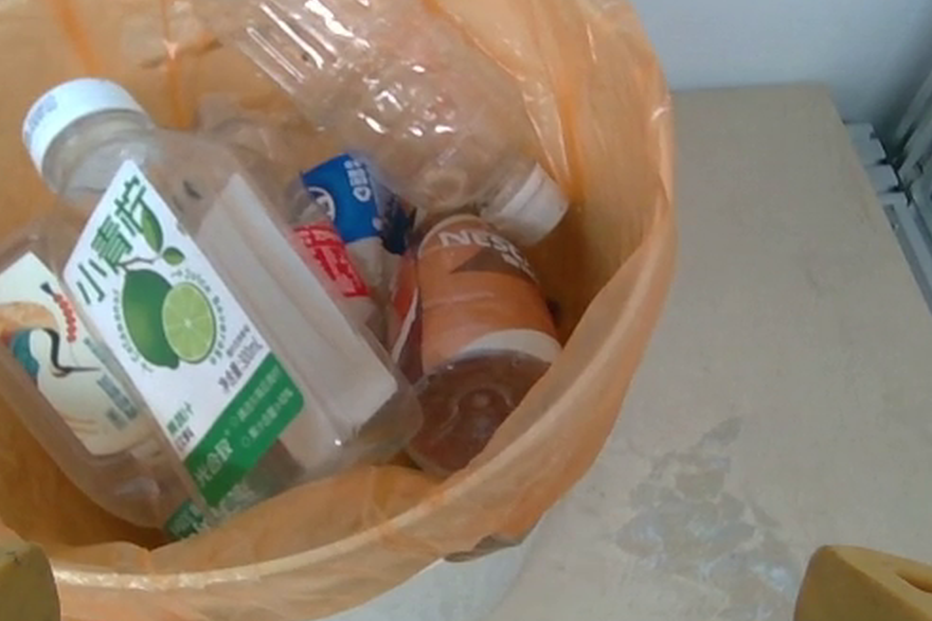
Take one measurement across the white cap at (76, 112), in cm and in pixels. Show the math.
Physical size ≈ 3.5 cm
Endpoints: (24, 141), (122, 87)
Size in pixels = sqrt((122 - 24)^2 + (141 - 87)^2) = 112 px
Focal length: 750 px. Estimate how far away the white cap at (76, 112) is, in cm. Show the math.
Depth = focal length * physical size / size in pixels = 750 * 3.5 / 112 = 23.4 cm
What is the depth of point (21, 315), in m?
0.250
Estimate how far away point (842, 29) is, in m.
0.608
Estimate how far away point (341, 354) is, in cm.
21.1
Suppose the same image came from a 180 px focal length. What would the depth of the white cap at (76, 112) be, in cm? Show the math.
Depth = focal length * physical size / size in pixels = 180 * 3.5 / 112 = 5.6 cm
